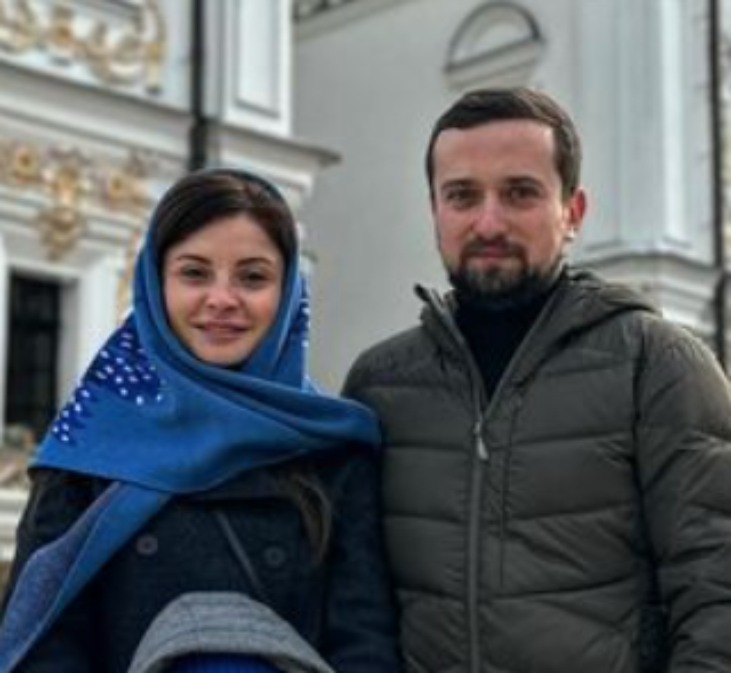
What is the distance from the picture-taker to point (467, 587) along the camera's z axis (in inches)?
106

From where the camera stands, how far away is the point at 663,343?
2.77 meters

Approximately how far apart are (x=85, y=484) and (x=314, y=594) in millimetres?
389

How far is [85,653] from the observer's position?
258 cm

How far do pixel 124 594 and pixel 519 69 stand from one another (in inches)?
799

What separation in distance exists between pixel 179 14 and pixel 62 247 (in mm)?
2798

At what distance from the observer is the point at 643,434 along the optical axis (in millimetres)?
2699

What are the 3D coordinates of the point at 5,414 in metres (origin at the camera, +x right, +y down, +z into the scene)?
(-3.11, 0.67, 15.12)

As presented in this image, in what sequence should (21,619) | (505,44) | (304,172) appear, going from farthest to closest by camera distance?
1. (505,44)
2. (304,172)
3. (21,619)

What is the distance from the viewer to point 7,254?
1511cm

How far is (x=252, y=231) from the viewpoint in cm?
271

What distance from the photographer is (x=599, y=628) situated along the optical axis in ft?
8.72

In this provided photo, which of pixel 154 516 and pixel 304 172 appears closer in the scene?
pixel 154 516

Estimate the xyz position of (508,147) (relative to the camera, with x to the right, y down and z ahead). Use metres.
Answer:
(0.23, -0.30, 2.79)

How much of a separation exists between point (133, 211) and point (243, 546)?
1370 centimetres

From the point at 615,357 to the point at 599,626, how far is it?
422 millimetres

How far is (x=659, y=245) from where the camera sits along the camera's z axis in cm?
2062

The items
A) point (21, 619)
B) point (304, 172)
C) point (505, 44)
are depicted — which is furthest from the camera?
point (505, 44)

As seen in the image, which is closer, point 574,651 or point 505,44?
point 574,651

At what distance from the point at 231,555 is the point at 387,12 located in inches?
876

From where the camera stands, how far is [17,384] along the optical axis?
1529 cm

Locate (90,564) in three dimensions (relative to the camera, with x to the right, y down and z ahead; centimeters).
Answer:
(-40, 33, 254)
